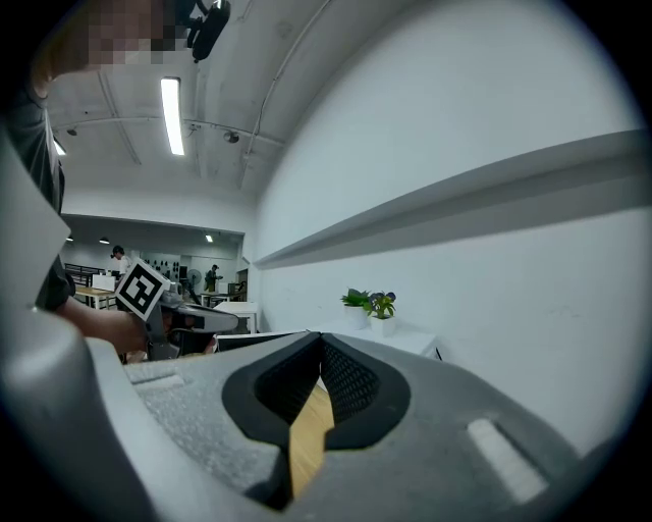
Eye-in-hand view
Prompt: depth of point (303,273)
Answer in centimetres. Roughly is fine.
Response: 136 centimetres

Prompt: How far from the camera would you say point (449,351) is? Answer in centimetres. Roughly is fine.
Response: 41 centimetres

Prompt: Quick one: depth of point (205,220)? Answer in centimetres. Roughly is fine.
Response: 241 centimetres

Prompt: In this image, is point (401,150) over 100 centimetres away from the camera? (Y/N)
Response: N

